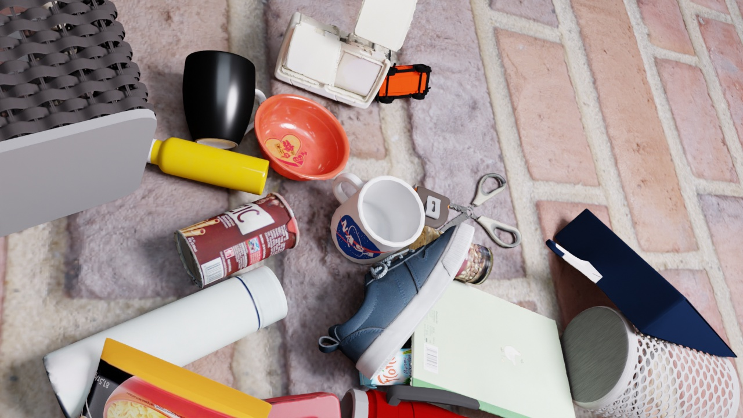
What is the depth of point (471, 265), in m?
0.705
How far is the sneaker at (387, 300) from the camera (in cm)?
63.7
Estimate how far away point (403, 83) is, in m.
0.774
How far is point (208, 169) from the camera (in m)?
0.601
